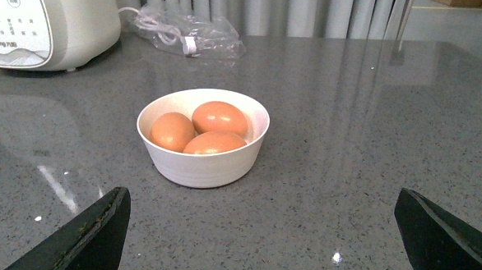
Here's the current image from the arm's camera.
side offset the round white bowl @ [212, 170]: Left by 23 mm
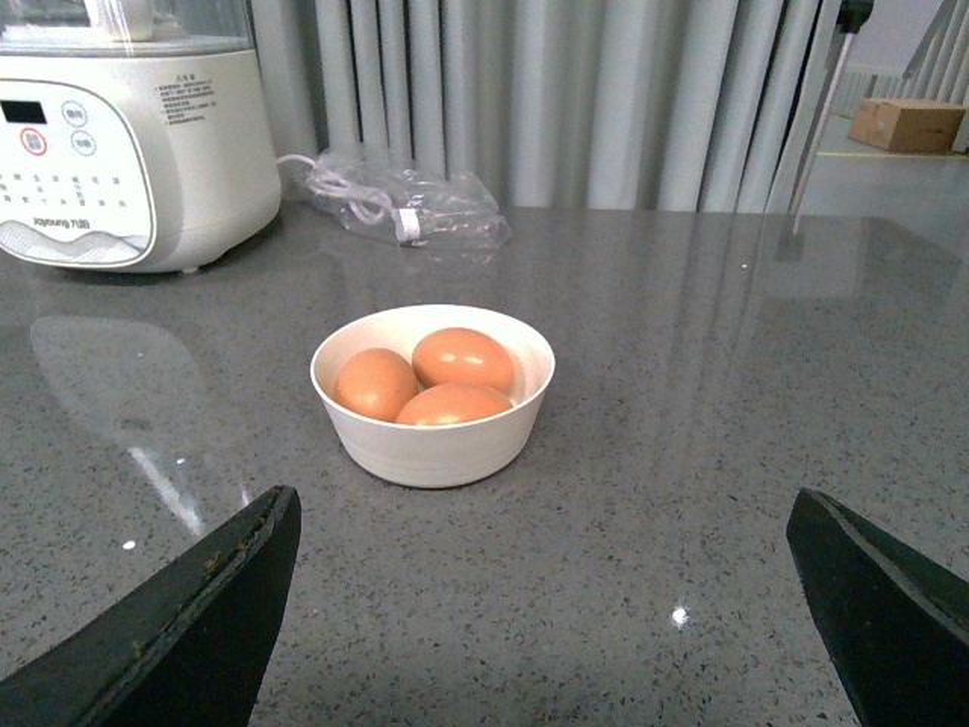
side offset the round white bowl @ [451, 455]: Left by 23 mm
